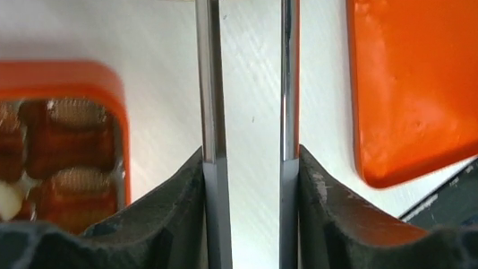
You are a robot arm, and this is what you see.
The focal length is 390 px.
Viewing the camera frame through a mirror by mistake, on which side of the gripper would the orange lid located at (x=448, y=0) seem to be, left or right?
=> left
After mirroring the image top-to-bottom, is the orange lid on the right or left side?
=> right
